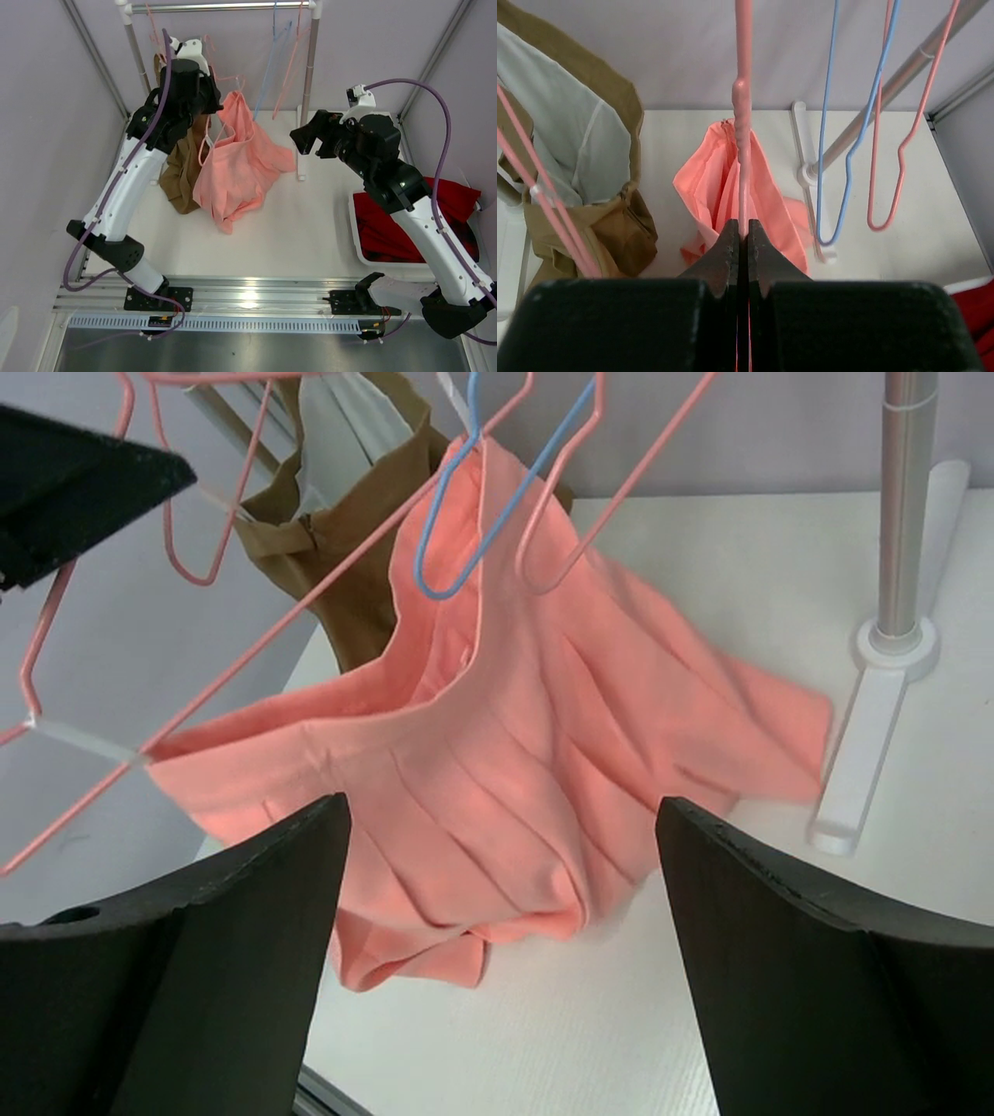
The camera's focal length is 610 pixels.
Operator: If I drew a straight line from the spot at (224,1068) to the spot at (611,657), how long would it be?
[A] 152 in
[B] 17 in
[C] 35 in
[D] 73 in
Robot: B
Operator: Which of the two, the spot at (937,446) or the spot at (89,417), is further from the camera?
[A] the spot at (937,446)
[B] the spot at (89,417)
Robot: B
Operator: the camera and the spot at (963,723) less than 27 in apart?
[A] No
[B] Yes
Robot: B
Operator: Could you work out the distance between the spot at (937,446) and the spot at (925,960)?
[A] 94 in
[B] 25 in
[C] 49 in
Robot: B
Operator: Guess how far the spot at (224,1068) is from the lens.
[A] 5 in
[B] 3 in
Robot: B
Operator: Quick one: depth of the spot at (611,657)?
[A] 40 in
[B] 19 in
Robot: B
